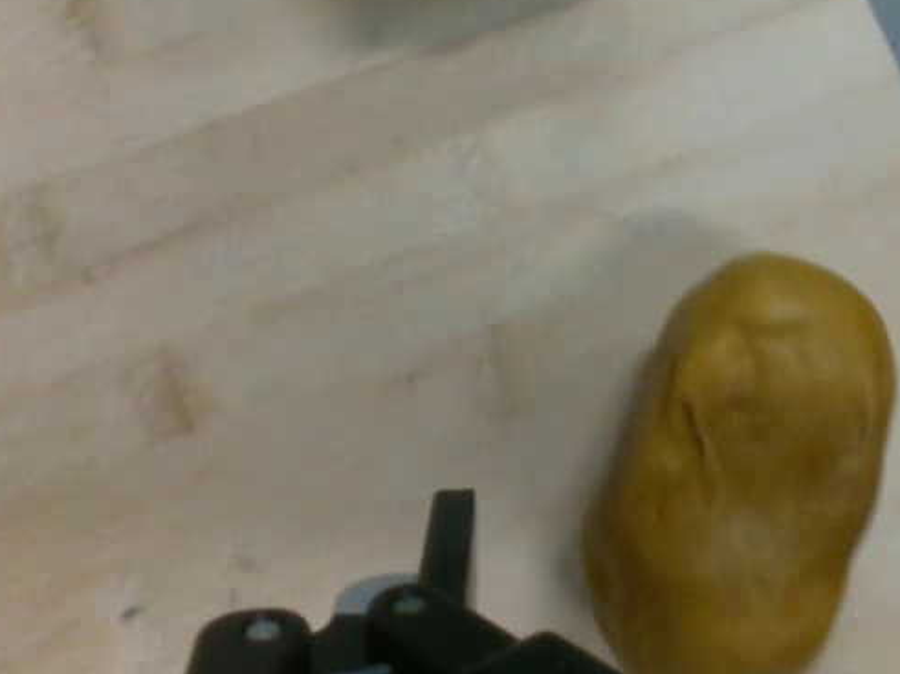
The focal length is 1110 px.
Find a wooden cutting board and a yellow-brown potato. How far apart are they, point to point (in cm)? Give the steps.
Wooden cutting board: at (334, 222), depth ≈ 27.7 cm
Yellow-brown potato: at (728, 515), depth ≈ 20.9 cm
Difference across the image ≈ 10.6 cm
Depth difference = 27.7 - 20.9 = 6.8 cm
Total distance = √(difference across the image² + depth difference²) = √(10.6² + 6.8²) = 12.6 cm
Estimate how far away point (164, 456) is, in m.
0.266
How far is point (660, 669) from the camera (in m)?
0.218
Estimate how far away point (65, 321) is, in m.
0.271
